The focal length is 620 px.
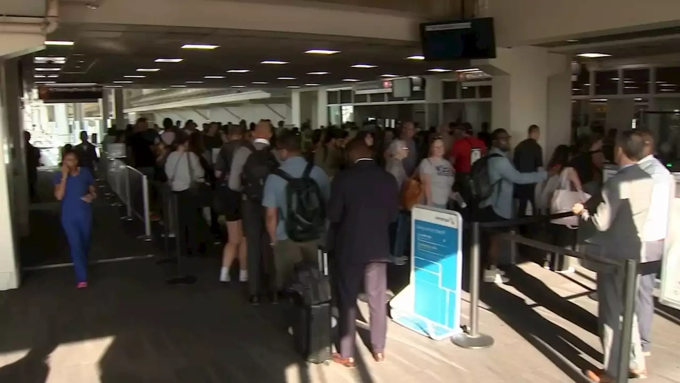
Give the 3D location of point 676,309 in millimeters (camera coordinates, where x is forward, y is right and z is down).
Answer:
(5754, 3110, 1087)

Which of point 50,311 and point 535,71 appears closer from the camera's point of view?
point 50,311

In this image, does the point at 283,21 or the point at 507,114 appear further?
the point at 507,114

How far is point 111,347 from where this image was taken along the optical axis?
506cm

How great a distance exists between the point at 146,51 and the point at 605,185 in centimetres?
856

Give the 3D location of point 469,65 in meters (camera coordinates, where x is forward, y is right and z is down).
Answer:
(12.31, 2.57, -2.48)

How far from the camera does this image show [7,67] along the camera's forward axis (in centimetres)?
985

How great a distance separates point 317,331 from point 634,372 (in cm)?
222

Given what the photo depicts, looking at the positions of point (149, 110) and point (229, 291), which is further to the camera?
point (149, 110)

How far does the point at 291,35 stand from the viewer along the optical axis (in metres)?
8.52

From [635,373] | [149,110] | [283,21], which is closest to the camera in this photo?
[635,373]

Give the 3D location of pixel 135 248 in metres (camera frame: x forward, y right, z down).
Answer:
(8.92, -2.93, 0.82)

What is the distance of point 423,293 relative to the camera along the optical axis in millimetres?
5320

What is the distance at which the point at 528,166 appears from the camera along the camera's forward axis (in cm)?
805

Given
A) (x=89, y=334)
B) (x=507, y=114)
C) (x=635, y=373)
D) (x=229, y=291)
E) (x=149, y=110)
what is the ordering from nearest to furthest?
(x=635, y=373) → (x=89, y=334) → (x=229, y=291) → (x=507, y=114) → (x=149, y=110)

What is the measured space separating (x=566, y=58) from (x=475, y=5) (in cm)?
218

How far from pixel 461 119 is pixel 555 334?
1397cm

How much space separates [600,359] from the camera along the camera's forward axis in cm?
467

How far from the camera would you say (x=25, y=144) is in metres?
12.7

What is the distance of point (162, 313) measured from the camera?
592 centimetres

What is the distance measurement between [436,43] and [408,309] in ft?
15.5

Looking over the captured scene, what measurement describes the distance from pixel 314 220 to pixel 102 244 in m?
5.49

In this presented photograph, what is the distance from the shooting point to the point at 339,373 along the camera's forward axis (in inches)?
176
